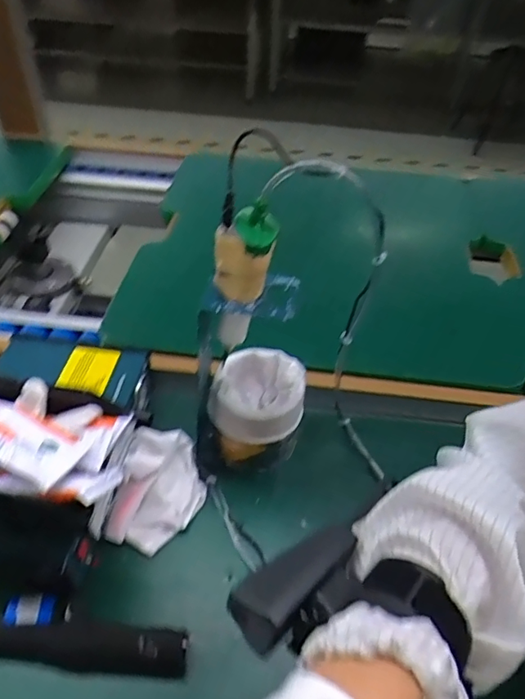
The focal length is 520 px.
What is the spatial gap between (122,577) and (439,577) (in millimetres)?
315

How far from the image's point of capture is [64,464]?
14.85 inches

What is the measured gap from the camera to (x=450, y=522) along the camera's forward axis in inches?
10.33

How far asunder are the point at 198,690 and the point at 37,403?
257mm

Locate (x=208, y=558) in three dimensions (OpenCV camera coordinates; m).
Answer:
(-0.049, 0.190, 0.475)

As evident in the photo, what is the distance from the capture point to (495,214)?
2.817 feet

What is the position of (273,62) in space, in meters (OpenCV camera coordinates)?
(0.045, -1.160, 2.115)

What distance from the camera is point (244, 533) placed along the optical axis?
483 millimetres

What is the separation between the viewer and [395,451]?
1.929 feet

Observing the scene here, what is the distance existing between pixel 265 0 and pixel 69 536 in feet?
6.691

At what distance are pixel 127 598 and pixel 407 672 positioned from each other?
321 mm

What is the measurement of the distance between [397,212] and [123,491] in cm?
67.8

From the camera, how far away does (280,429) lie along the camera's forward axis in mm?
482

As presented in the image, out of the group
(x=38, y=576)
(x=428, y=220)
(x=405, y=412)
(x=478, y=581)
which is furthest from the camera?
(x=428, y=220)

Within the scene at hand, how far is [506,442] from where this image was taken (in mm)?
300

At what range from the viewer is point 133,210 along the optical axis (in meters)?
0.909

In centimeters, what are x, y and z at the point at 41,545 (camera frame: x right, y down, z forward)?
(-18.1, 16.0, 42.8)

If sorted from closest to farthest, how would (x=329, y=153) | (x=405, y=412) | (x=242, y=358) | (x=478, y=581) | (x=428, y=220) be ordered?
(x=478, y=581) < (x=242, y=358) < (x=405, y=412) < (x=428, y=220) < (x=329, y=153)

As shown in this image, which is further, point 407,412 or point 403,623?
point 407,412

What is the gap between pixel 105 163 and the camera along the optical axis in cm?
92.4

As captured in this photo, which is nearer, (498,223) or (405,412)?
(405,412)

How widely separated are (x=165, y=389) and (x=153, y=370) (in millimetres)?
30
